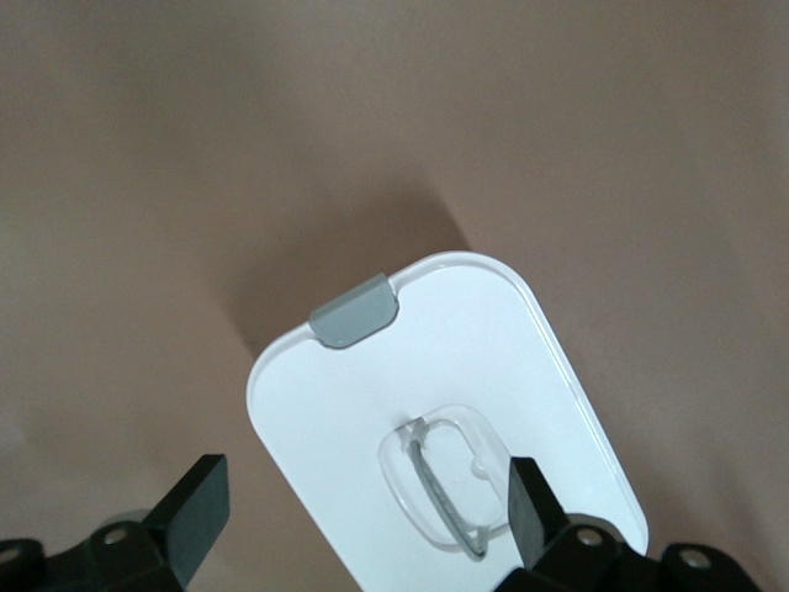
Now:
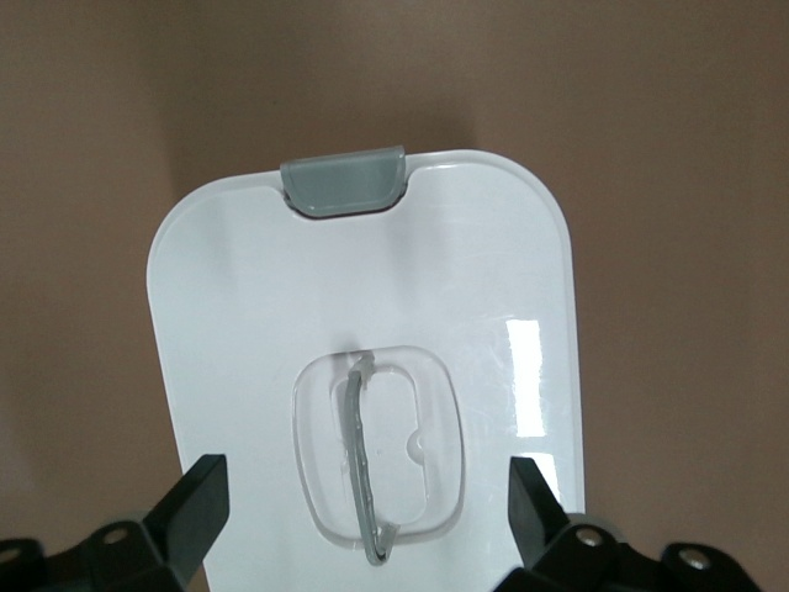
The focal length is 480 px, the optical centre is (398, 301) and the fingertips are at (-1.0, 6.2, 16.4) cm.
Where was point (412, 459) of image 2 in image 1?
[478, 478]
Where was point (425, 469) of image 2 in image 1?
[492, 481]
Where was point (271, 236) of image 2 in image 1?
[322, 369]
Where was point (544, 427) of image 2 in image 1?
[562, 426]
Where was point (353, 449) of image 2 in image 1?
[430, 491]
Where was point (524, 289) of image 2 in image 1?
[511, 339]
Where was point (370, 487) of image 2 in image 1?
[455, 508]
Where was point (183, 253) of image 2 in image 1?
[270, 402]
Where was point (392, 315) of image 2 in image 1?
[425, 389]
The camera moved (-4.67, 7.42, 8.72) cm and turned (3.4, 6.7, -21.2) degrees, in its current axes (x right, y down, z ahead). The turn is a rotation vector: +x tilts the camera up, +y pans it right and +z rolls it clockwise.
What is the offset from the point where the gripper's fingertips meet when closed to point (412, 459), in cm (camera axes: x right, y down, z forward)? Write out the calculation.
Same point in image 1: (478, 478)
Lens distortion: small
Corrected for the turn = (478, 478) rotated by (-3.4, -6.7, 21.2) degrees = (348, 517)
Shift in x = 348 - 412 = -64 px
Pixels from centre = 348 - 398 = -50 px
Depth = (focal length * move right - pixels from centre * move ahead) / shift = (480 * (-4.67) - (-50) * 8.72) / (-64) = (-2241.6 - (-436)) / (-64) = -1805.6 / (-64) = 28.2 cm
Right of the camera = (x - centre x) * depth / focal length = (412 - 398) * 28.2 / 480 = 0.8 cm
Down from the camera = (y - centre y) * depth / focal length = (459 - 301) * 28.2 / 480 = 9.3 cm
From the fingertips = (right, down, depth) - fingertips = (0.8, 9.3, 28.2) - (-1.0, 6.2, 16.4) = (1.8, 3.1, 11.8) cm
Would closing now pinch that exact spot? no
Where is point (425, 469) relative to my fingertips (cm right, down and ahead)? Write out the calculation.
Same point in image 1: (492, 481)
Lens distortion: small
Corrected for the turn = (492, 481) rotated by (-3.4, -6.7, 21.2) degrees = (360, 524)
Shift in x = 360 - 425 = -65 px
Pixels from centre = 360 - 398 = -38 px
Depth = (focal length * move right - pixels from centre * move ahead) / shift = (480 * (-4.67) - (-38) * 8.72) / (-65) = (-2241.6 - (-331.36)) / (-65) = -1910.24 / (-65) = 29.4 cm
Right of the camera = (x - centre x) * depth / focal length = (425 - 398) * 29.4 / 480 = 1.7 cm
Down from the camera = (y - centre y) * depth / focal length = (469 - 301) * 29.4 / 480 = 10.3 cm
From the fingertips = (right, down, depth) - fingertips = (1.7, 10.3, 29.4) - (-1.0, 6.2, 16.4) = (2.7, 4.1, 13.0) cm
Would closing now pinch that exact spot? no
